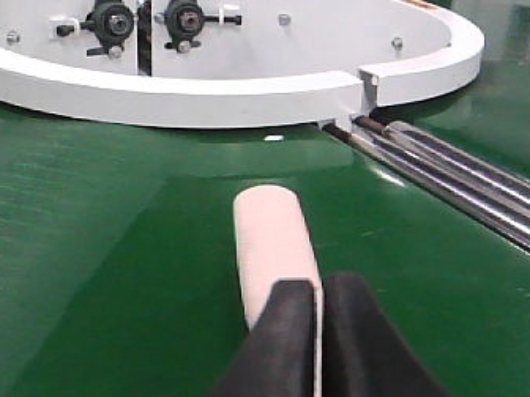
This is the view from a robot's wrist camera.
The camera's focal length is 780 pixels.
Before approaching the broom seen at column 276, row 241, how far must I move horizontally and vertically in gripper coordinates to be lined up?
Left: 0.6 in, down: 4.7 in.
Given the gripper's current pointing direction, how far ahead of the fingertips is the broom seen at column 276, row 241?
9.8 in.
